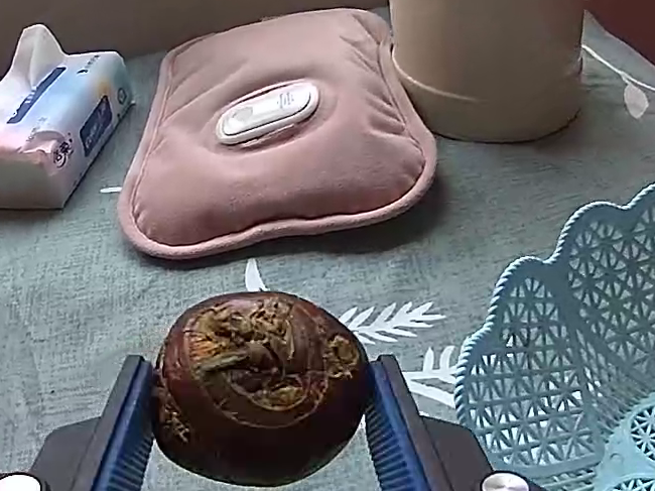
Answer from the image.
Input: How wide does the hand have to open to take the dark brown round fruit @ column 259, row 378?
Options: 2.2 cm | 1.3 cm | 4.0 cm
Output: 4.0 cm
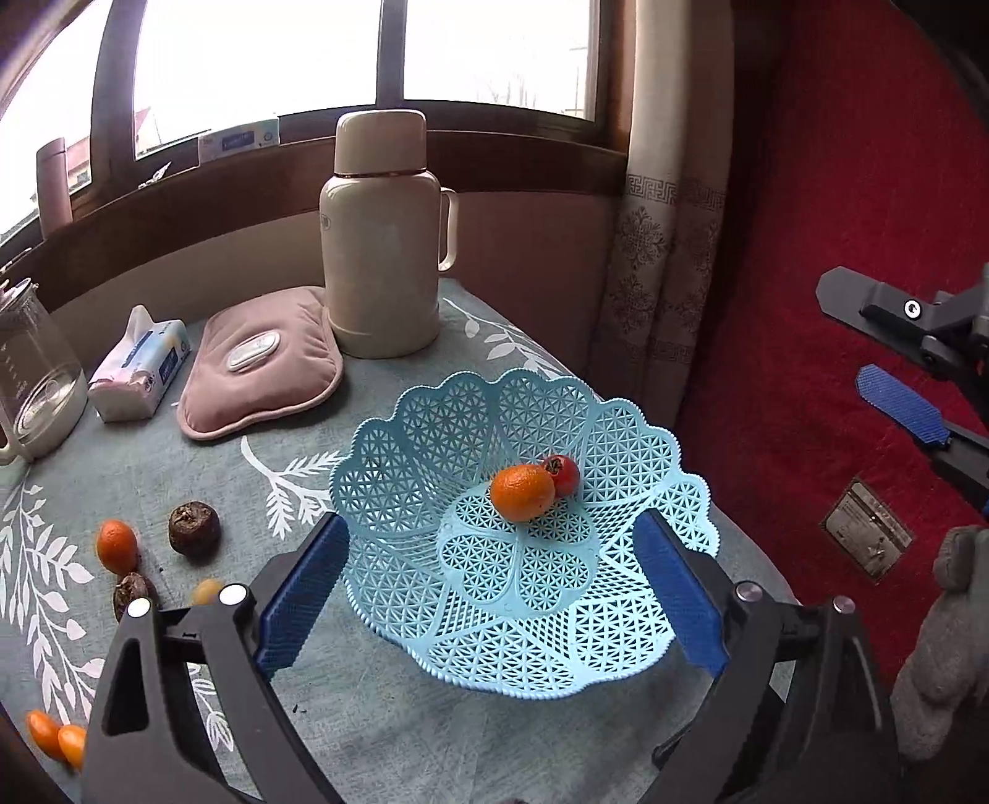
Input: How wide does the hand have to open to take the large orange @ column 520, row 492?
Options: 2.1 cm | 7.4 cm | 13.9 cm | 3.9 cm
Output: 3.9 cm
